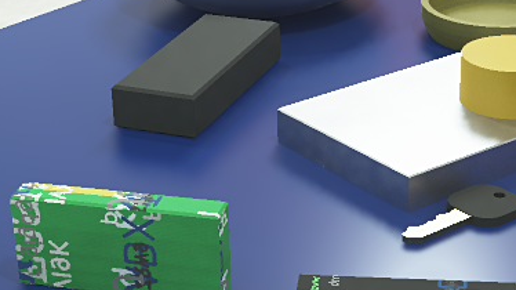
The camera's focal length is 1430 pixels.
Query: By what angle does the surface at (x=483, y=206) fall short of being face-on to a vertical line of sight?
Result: Approximately 0 deg.
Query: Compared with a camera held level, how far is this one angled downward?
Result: Approximately 24 deg.
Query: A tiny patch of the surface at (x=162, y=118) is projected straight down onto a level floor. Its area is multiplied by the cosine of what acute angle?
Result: Approximately 90 deg.
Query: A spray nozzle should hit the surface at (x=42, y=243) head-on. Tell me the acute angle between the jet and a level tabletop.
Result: Approximately 0 deg.
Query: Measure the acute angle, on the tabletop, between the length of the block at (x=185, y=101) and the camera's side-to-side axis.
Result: Approximately 68 deg.
